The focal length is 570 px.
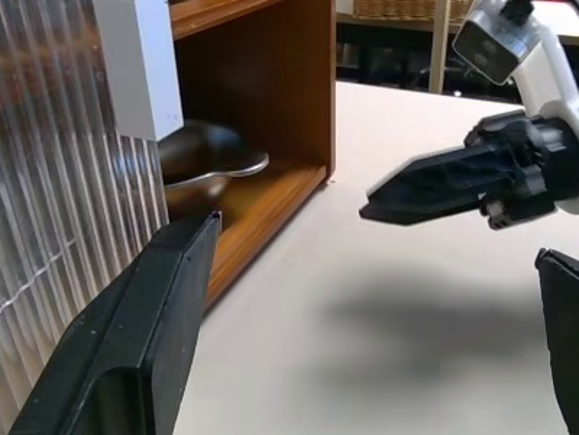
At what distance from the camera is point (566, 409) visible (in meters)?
0.09

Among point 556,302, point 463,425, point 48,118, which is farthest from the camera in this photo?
point 463,425

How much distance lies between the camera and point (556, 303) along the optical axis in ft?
0.32

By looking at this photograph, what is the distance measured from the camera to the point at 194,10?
0.28m

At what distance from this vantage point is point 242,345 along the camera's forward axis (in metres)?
0.32

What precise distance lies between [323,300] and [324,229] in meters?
0.08

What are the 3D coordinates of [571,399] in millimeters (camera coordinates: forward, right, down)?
(90, 47, 30)

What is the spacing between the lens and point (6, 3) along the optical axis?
177 mm

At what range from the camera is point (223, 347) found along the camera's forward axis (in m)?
0.32

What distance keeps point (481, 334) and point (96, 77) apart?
9.39 inches

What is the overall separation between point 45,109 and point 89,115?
0.02 meters

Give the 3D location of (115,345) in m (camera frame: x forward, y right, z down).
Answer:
(0.071, -0.021, 0.015)

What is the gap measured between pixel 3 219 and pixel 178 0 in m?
0.16

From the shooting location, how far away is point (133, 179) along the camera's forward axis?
0.25 metres

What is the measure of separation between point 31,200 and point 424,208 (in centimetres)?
17.9

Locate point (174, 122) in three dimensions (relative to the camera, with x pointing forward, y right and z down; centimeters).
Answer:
(22.8, -4.4, -3.7)

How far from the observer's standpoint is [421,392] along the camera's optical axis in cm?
28.8

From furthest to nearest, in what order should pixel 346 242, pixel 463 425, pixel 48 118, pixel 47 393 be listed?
pixel 346 242 > pixel 463 425 > pixel 48 118 > pixel 47 393

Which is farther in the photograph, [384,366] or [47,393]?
[384,366]

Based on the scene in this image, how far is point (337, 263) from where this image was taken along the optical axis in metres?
0.38

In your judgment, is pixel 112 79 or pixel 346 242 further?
pixel 346 242

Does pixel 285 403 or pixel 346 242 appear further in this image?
pixel 346 242

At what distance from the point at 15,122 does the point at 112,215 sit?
62mm
